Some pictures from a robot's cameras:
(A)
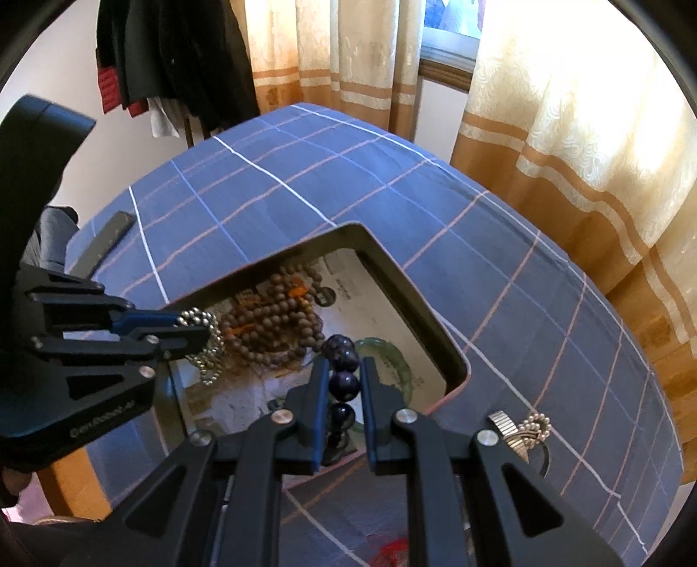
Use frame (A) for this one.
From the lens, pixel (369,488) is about 15.2 cm away.
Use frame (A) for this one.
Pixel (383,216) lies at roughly 27.4 cm from the camera.
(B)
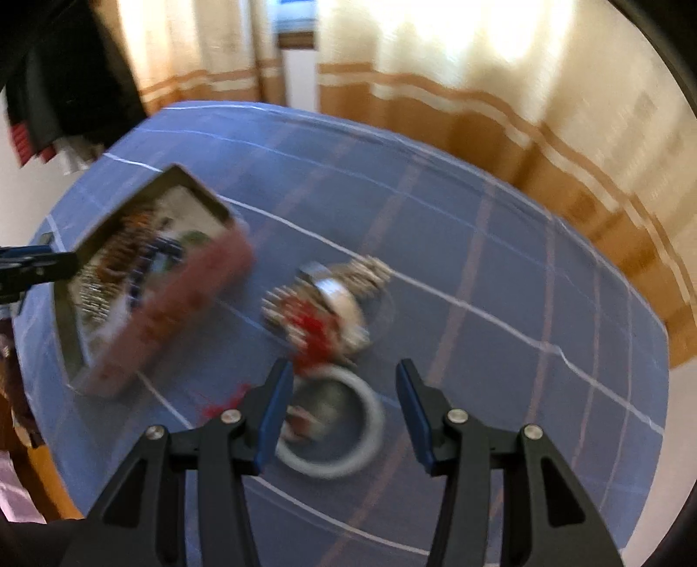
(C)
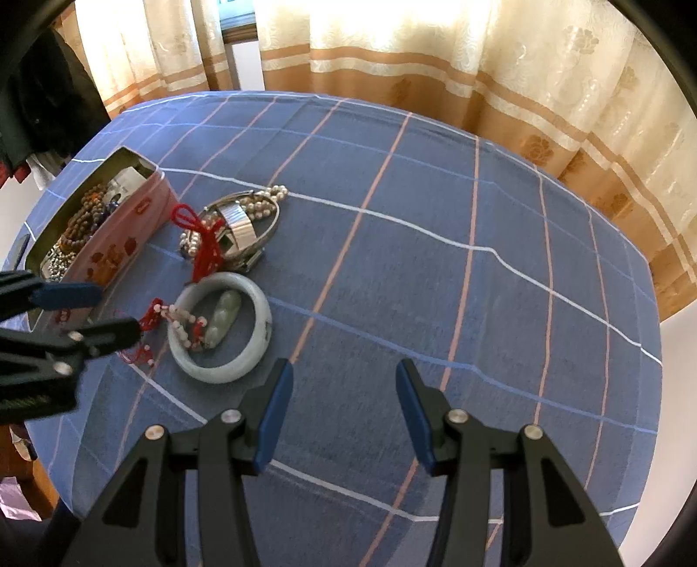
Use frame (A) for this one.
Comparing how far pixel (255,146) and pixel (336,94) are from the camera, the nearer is pixel (255,146).
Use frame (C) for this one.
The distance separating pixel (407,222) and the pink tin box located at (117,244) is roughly 24.8 cm.
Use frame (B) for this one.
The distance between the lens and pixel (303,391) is 16.9 cm.
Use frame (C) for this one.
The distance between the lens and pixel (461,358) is 15.4 cm.
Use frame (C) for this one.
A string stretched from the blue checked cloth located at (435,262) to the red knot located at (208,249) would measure 15.7 cm.
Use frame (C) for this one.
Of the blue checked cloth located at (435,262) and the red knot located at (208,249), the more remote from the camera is the blue checked cloth.
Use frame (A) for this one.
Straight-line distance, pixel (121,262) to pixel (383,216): 33.0 cm.
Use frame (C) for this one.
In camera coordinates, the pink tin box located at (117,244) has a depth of 16.8 cm.
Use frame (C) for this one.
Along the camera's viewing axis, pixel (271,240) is 19.3 cm out.
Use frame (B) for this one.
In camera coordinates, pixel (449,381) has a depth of 17.1 cm.
